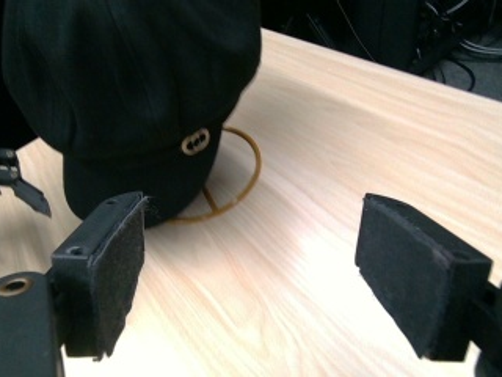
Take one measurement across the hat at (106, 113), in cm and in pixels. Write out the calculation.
Actual span ≈ 15.4 cm
Endpoints: (24, 113), (229, 113)
Apparent span = 229 - 24 = 205 px
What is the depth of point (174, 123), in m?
0.23
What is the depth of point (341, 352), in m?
0.25
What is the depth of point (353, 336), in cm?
25.6
